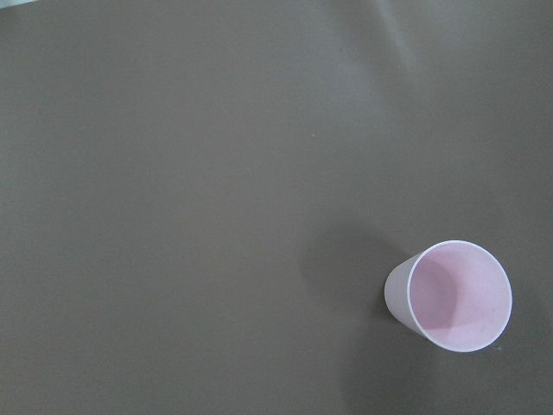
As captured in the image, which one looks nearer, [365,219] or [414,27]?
[365,219]

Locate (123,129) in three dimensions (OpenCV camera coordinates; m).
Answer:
(-0.145, -0.076, 0.378)

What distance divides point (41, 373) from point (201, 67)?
30.8cm

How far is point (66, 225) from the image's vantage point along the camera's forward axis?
14.03 inches

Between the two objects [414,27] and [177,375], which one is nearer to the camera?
[177,375]

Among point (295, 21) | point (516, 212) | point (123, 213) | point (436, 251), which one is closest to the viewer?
point (436, 251)

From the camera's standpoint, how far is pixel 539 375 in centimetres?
35.5

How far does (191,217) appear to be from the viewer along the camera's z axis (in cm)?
36.5

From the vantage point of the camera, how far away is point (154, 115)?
0.383m

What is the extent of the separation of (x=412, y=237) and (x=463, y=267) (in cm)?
5.8

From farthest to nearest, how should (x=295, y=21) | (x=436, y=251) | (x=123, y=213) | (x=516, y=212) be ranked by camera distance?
(x=295, y=21) > (x=516, y=212) > (x=123, y=213) > (x=436, y=251)

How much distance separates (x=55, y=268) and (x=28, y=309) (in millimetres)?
39

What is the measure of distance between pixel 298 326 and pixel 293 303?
0.77 inches

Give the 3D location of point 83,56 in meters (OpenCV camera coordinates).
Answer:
(-0.189, -0.149, 0.391)

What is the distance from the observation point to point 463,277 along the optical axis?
334mm

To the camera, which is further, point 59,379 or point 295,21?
point 295,21

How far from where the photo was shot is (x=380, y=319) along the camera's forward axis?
1.173 feet

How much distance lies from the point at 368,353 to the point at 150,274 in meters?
0.202

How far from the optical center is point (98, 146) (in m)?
0.373

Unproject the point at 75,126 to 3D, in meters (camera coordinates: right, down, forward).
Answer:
(-0.188, -0.078, 0.376)

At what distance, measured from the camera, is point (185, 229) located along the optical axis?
14.27 inches

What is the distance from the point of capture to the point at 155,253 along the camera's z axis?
0.356 metres

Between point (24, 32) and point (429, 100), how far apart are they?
0.407m
